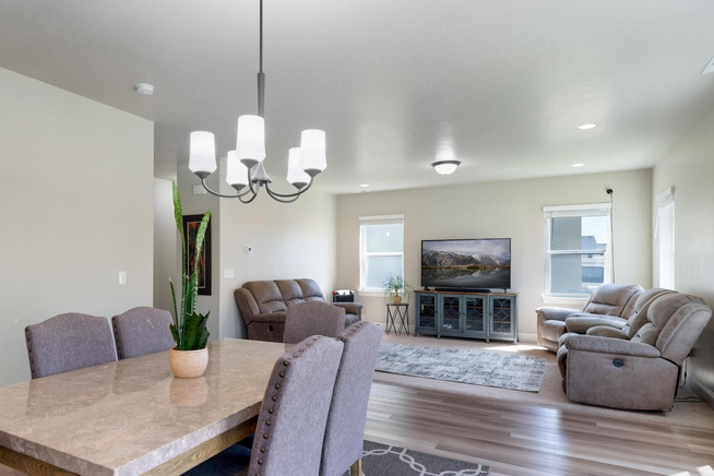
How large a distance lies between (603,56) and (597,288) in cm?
440

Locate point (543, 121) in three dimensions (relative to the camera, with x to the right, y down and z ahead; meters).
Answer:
(1.63, -1.03, 4.74)

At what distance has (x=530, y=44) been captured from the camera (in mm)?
3119

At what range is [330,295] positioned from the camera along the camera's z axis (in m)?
8.56

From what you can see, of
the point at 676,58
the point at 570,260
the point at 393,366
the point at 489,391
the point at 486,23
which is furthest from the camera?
the point at 570,260

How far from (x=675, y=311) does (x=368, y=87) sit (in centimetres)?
314

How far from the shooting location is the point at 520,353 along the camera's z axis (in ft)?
21.8

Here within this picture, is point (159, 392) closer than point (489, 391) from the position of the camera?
Yes

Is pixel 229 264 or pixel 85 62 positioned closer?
pixel 85 62

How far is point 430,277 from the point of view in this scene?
821 cm

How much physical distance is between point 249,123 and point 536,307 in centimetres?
669

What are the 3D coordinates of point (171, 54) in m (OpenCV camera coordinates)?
(-1.15, -1.12, 2.88)

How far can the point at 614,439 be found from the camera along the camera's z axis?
3.52 meters

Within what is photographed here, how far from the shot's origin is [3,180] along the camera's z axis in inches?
114

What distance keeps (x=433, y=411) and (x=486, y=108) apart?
8.34ft

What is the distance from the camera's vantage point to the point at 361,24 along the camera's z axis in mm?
2719

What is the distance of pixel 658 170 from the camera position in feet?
22.6

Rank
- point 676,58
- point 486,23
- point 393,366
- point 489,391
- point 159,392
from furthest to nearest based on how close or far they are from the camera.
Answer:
point 393,366 > point 489,391 > point 676,58 > point 486,23 > point 159,392

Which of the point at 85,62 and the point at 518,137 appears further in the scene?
the point at 518,137

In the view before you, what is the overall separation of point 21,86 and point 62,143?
45 centimetres

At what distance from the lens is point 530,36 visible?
119 inches

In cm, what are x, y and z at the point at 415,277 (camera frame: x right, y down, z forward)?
(95, 73, 857)

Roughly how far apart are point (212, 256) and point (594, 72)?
13.4 ft
